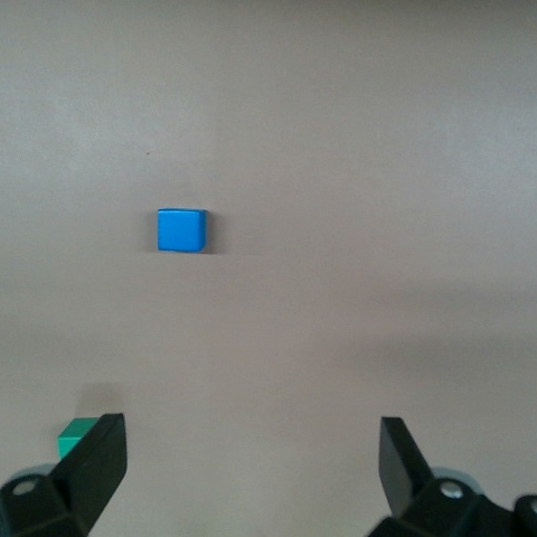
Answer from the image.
Give me the width of the blue block at (181, 229), please. Use cm. Answer in a sentence. The real width of the blue block at (181, 229) is roughly 6.0 cm.
